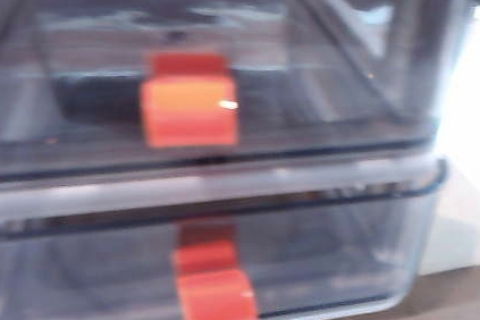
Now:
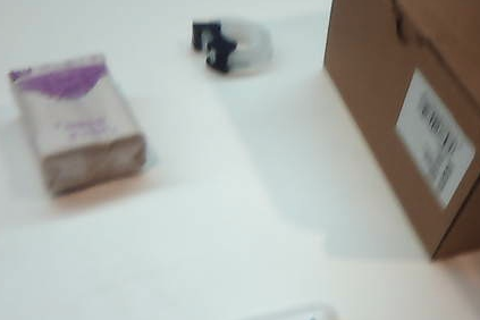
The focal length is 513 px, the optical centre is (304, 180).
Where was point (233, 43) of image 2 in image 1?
out of view
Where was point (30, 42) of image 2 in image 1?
out of view
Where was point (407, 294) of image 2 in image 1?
out of view
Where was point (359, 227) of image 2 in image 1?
out of view
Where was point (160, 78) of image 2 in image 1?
out of view
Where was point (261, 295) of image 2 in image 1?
out of view
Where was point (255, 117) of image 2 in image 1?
out of view
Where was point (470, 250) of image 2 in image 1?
out of view
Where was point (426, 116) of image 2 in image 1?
out of view
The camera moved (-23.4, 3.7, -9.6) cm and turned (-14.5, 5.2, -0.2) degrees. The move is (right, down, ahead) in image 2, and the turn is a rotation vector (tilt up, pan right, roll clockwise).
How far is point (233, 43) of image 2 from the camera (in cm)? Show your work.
Match in image 1: out of view, so can't triangulate
Estimated depth ≈ 36.0 cm
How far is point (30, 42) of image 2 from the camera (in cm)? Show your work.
Match in image 1: out of view, so can't triangulate
Estimated depth ≈ 36.1 cm
